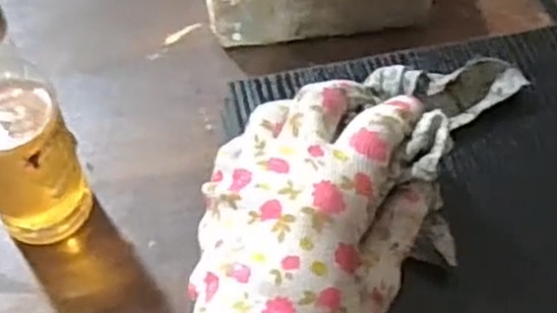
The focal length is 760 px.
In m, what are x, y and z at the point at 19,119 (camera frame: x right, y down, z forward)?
(-0.159, -0.024, 0.479)

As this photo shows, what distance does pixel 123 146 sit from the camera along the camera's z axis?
62.2 cm

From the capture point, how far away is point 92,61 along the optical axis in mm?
667

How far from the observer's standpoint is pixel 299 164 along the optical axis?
0.307m

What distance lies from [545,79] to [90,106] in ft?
1.252

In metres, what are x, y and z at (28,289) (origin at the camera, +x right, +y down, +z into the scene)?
(-0.171, 0.090, 0.548)

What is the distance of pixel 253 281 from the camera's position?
0.291 meters

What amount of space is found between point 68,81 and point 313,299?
0.430 m

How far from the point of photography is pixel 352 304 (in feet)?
0.961

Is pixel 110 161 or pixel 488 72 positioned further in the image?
pixel 110 161

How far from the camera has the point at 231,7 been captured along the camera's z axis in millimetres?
621

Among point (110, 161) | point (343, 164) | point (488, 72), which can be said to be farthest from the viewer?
point (110, 161)

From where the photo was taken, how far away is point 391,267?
1.028 feet

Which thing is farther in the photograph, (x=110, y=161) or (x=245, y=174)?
(x=110, y=161)

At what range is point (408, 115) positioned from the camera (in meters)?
0.329

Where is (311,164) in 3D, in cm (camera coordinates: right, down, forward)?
(1.3, 0.3, 30.5)

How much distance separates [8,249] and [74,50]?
0.195m

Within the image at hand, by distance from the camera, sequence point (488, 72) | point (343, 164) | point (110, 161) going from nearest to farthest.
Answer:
1. point (343, 164)
2. point (488, 72)
3. point (110, 161)

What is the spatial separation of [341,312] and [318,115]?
0.262 ft

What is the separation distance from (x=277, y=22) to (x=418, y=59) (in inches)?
10.06

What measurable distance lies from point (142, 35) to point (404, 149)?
415 mm

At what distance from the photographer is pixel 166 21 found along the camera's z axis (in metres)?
0.687
